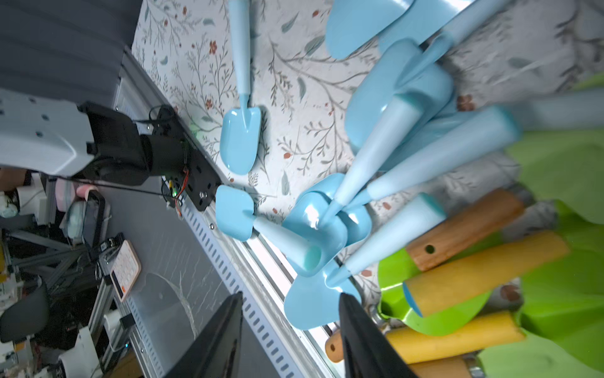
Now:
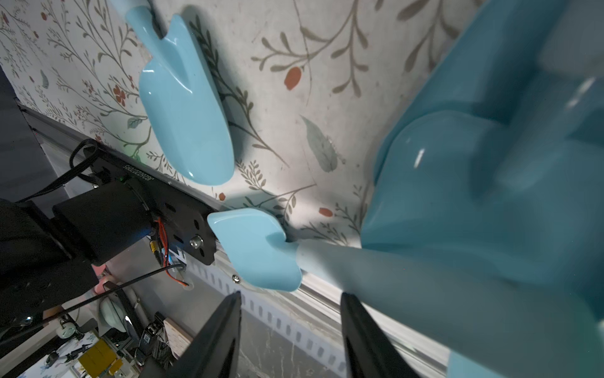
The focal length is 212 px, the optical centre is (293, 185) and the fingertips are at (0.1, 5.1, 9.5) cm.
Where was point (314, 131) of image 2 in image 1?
[285, 177]
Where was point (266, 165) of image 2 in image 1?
[261, 178]
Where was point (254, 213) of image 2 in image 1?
[244, 195]
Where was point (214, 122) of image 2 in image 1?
[250, 151]
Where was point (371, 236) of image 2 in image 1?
[285, 224]
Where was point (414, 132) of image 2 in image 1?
[311, 195]
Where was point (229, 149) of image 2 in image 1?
[250, 164]
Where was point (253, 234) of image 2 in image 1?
[238, 205]
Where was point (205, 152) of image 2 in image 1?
[239, 158]
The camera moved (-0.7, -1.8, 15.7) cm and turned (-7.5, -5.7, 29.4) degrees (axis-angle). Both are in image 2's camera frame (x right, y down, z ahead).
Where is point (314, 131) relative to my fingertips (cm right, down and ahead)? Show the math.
Match in image 1: (285, 177)
Lens distortion: small, but non-square pixels can throw off triangulation
Estimated depth ≈ 10.7 cm
Right of the camera ≈ 1.1 cm
Down from the camera ≈ -2.5 cm
From the fingertips = (right, down, depth) − fingertips = (1.1, -2.5, 10.7) − (0.1, 5.1, 9.5) = (1.0, -7.6, 1.2) cm
Between the fingers? no
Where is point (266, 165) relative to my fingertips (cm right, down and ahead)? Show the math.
Match in image 1: (261, 178)
Lens distortion: small
Without the rotation = (261, 178) rotated by (7.5, 5.7, -29.4) degrees = (275, 163)
Disparity in x = 275 − 266 = 9 px, too small to triangulate
Estimated depth ≈ 13.2 cm
Right of the camera = (x − centre x) × depth ÷ focal length = (266 − 293) × 13.2 ÷ 212 = -1.7 cm
Down from the camera = (y − centre y) × depth ÷ focal length = (165 − 185) × 13.2 ÷ 212 = -1.2 cm
From the fingertips = (right, down, depth) − fingertips = (-1.7, -1.2, 13.2) − (0.1, 5.1, 9.5) = (-1.8, -6.3, 3.7) cm
Between the fingers? no
